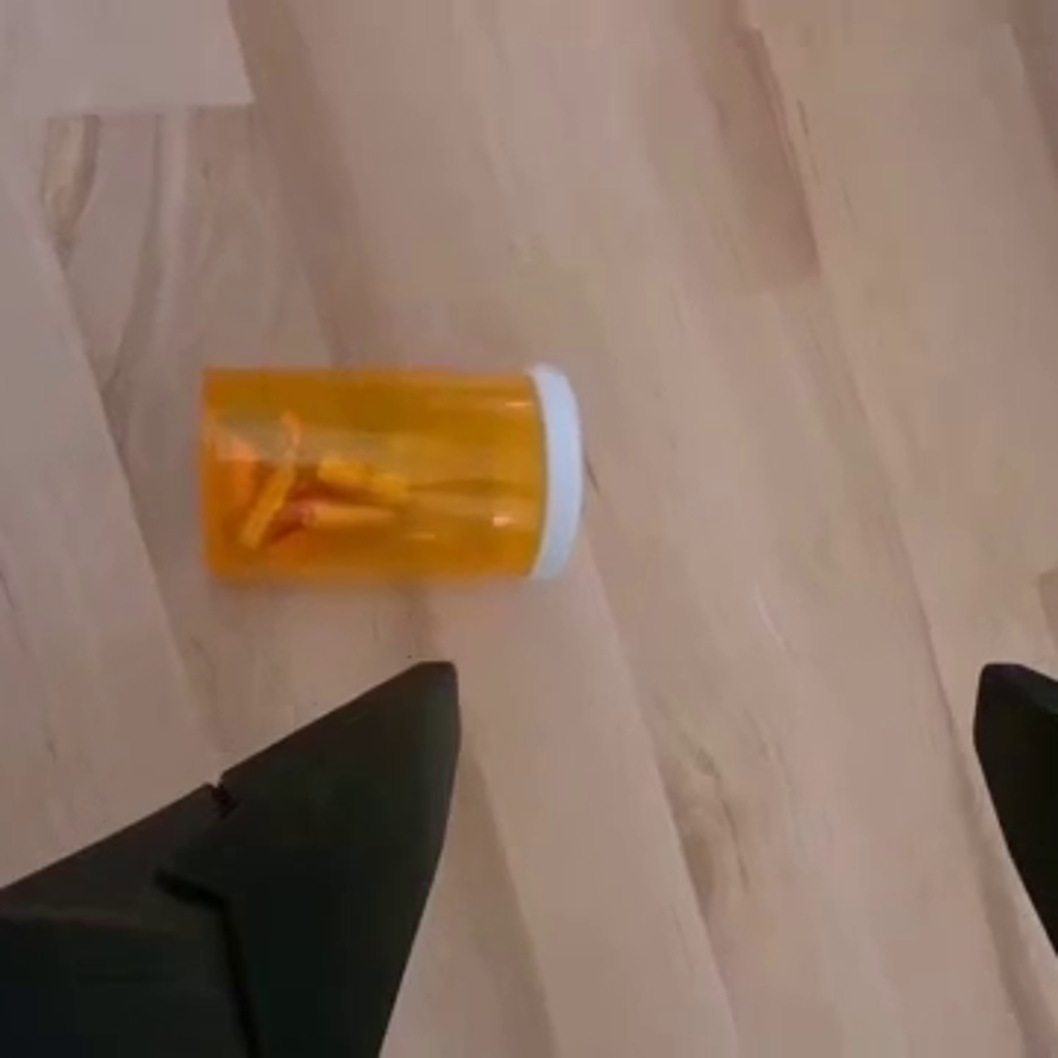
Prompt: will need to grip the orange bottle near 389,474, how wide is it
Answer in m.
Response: 0.040

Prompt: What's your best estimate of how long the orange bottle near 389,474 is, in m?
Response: 0.069

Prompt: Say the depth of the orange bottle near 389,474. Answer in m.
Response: 0.182

